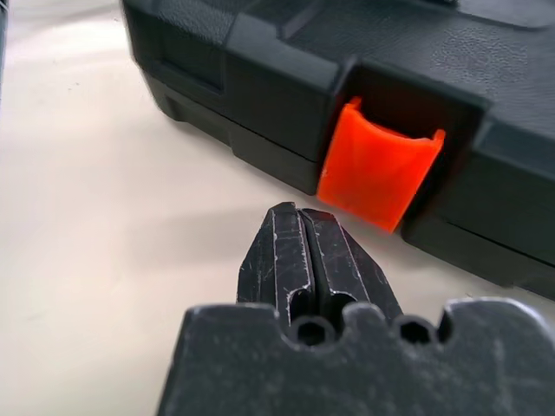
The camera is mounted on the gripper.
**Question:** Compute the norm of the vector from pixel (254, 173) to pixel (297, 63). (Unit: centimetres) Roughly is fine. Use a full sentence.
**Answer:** distance from pixel (254, 173) to pixel (297, 63) is roughly 6 cm

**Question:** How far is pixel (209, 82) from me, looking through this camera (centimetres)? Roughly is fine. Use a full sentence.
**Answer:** Pixel (209, 82) is at a depth of 12 cm.

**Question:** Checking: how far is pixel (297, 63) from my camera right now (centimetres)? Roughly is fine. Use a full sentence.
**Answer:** The distance between the camera and pixel (297, 63) comes out to 9 cm.

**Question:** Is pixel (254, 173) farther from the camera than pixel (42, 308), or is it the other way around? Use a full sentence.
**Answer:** When pixel (254, 173) and pixel (42, 308) are compared by camera distance, the farther is pixel (254, 173).

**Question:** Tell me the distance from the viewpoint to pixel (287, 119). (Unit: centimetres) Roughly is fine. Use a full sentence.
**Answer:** The camera sees pixel (287, 119) at a depth of 11 cm.

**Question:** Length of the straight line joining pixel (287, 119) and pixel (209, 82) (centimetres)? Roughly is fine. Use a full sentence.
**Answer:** The 3D distance between pixel (287, 119) and pixel (209, 82) comes to 3 cm.

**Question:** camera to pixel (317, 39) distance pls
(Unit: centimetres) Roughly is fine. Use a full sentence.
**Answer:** The distance between the camera and pixel (317, 39) comes out to 10 cm.

